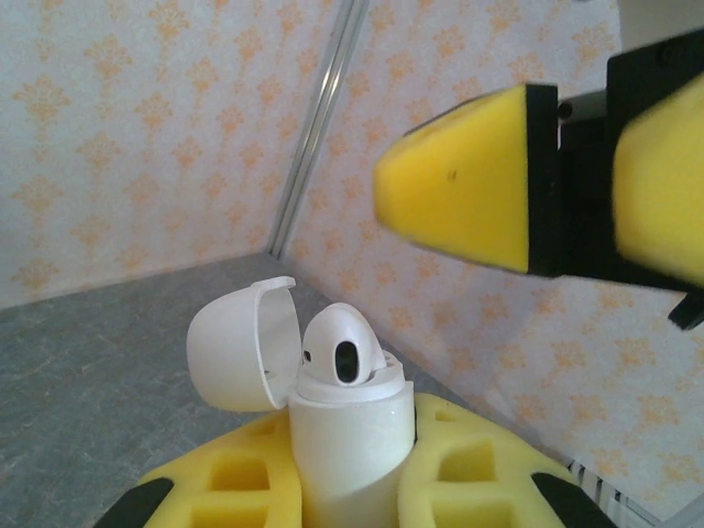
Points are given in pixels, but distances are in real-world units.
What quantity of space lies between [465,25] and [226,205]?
1.741 feet

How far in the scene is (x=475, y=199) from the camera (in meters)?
0.122

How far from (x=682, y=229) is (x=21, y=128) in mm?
642

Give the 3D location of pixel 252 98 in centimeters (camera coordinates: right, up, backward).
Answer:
(-16.5, 29.1, -75.3)

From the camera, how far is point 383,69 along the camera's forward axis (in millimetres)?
804

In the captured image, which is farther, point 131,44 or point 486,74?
point 486,74

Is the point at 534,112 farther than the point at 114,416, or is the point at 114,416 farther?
the point at 114,416

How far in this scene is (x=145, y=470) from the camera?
1.527 feet

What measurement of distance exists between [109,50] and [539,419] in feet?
2.847

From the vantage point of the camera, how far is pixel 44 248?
60.1 cm

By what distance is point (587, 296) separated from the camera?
682 mm

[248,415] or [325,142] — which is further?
[325,142]

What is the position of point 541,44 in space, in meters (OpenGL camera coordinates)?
(0.298, 0.337, -0.656)

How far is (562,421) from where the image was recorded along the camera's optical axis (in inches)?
29.03

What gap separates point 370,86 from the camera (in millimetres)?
825

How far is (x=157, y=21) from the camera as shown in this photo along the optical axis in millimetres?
563

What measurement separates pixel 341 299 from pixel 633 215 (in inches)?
35.69

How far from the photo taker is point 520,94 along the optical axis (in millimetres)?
126

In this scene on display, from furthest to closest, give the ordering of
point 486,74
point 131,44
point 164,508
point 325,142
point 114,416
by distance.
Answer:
point 325,142, point 486,74, point 131,44, point 114,416, point 164,508

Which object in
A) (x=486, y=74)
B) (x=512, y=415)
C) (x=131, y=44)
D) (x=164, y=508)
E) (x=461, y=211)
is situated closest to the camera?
(x=164, y=508)

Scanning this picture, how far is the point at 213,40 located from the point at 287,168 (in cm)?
32.4

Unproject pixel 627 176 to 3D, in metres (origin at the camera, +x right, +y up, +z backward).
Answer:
(0.038, 0.012, -0.059)

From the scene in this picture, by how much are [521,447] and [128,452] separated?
51.9cm
